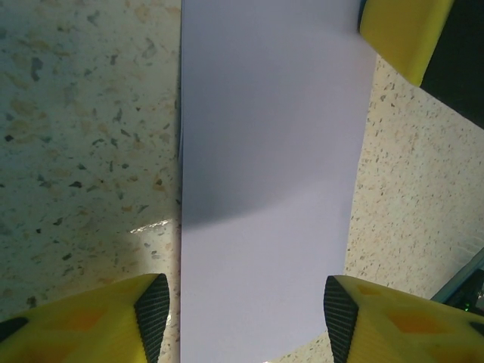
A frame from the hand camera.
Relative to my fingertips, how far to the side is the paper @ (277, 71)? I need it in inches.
0.4 inches to the right
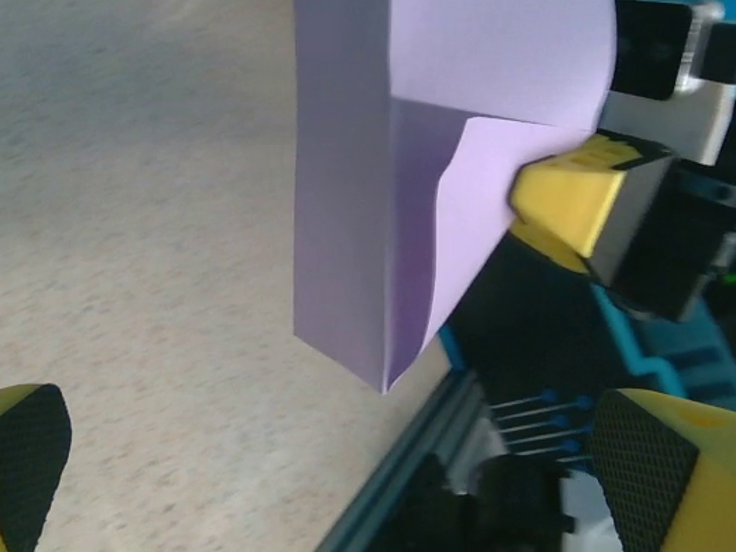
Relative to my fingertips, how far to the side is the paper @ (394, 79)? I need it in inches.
0.8 inches to the right
